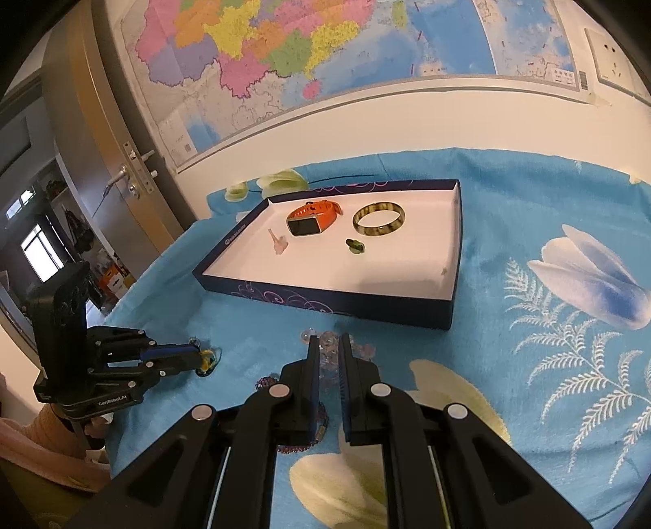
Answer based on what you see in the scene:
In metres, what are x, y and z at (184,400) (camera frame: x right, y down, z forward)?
(-0.132, 0.110, 0.185)

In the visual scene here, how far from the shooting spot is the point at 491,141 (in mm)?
251

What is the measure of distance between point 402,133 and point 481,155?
0.121 m

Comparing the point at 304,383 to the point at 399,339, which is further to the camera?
the point at 399,339

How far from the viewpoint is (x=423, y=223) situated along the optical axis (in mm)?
254

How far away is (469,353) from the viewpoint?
0.141 metres

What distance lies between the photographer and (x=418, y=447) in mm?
51

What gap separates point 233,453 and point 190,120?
0.648 meters

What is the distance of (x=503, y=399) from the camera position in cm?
10.9

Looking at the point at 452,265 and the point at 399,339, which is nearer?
the point at 399,339

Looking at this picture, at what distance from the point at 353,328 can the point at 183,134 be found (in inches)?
24.65

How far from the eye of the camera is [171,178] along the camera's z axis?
0.618 m

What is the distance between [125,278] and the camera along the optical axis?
222.6 cm

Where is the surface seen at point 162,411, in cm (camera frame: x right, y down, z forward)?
(-16.1, 12.6, 18.0)

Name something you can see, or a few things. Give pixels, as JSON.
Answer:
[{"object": "clear bead bracelet", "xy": [326, 350]}, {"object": "door", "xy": [102, 163]}, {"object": "map", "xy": [326, 61]}, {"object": "blue flowered cloth", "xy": [549, 326]}]

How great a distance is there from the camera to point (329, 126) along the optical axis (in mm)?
349

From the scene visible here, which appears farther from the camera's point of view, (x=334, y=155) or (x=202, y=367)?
(x=334, y=155)

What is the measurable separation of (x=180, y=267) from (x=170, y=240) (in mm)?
290
